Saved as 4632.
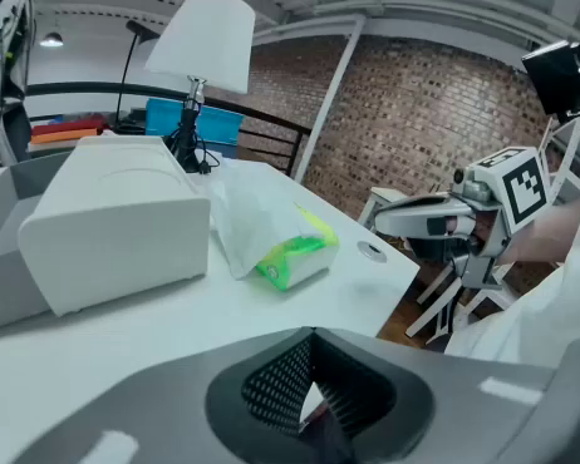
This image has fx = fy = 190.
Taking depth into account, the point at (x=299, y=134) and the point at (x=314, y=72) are 96 cm apart.
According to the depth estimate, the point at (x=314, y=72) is 207 cm from the camera.
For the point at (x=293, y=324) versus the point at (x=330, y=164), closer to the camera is the point at (x=293, y=324).
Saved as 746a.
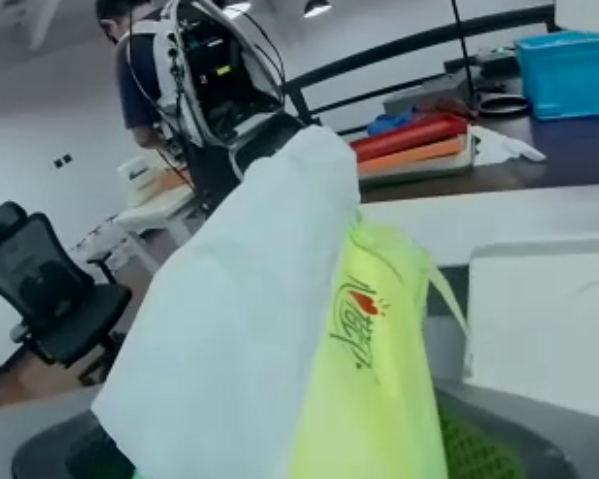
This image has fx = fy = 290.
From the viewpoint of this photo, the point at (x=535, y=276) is 15 cm away.
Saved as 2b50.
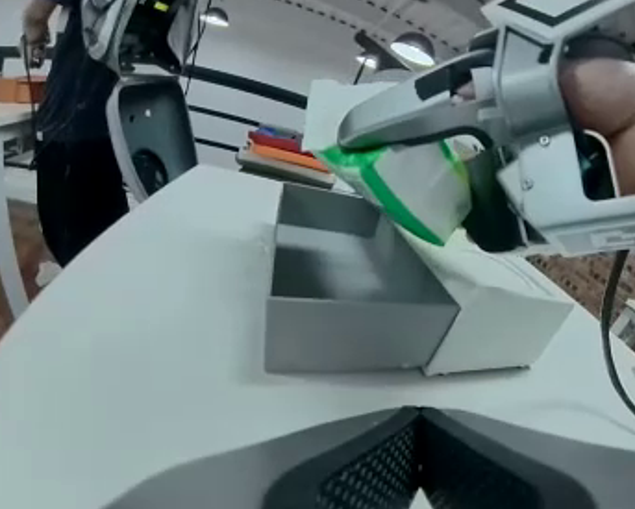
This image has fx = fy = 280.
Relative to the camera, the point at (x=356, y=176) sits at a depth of 16 cm.
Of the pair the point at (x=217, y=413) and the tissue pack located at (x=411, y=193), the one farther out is the tissue pack located at (x=411, y=193).
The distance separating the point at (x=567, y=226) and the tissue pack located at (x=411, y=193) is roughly 10 cm.
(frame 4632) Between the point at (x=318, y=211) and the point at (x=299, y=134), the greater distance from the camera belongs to the point at (x=299, y=134).
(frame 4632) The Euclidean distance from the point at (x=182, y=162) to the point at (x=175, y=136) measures 7 cm.
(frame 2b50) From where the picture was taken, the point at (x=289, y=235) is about 35 cm away.
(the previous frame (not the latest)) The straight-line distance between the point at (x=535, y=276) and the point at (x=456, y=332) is 8 cm.
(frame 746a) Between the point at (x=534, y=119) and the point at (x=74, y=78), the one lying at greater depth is the point at (x=74, y=78).
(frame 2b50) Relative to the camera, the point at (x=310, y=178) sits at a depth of 64 cm.
